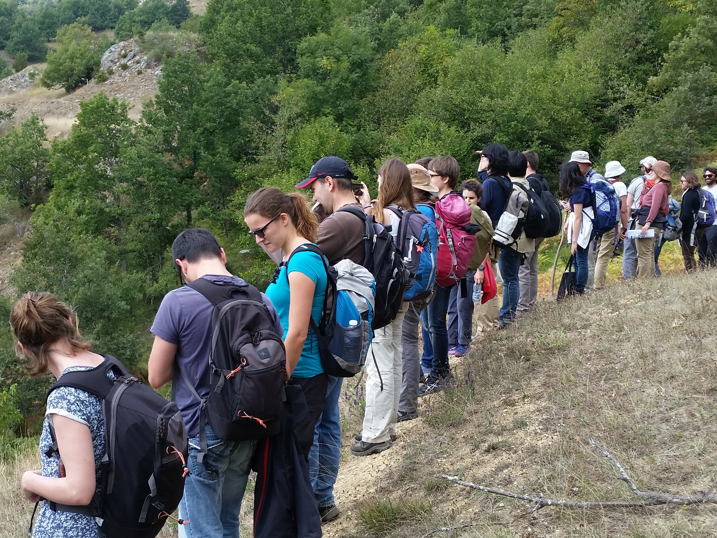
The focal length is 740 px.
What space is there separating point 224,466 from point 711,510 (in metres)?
2.20

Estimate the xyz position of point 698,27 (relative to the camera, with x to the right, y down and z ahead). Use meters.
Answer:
(14.02, -10.03, 33.38)

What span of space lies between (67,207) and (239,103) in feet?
35.6

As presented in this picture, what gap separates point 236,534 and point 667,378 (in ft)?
10.7

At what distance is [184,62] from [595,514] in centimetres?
3999

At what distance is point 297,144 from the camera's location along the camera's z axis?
119 ft

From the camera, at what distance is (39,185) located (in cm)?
4558

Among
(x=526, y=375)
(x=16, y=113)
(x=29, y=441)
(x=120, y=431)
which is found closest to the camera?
(x=120, y=431)

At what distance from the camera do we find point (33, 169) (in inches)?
1780

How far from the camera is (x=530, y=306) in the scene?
859cm

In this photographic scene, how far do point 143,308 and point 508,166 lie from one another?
30.0m

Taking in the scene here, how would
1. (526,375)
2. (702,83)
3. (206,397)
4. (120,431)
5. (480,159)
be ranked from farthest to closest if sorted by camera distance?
(702,83) → (480,159) → (526,375) → (206,397) → (120,431)

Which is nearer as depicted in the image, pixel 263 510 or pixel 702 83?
pixel 263 510

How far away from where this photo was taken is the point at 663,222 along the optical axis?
10201 millimetres

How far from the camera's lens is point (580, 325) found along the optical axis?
288 inches

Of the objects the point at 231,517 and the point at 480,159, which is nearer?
the point at 231,517

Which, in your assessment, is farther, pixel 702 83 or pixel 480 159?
pixel 702 83

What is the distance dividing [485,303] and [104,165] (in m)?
39.1

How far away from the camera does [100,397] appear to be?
2.54 metres

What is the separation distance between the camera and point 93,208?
3943cm

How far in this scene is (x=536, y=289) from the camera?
28.9 ft

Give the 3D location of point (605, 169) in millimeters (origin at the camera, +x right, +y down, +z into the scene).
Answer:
(2867, -1157, 9167)

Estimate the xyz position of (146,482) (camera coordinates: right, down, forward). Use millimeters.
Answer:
(-768, 771, 2567)
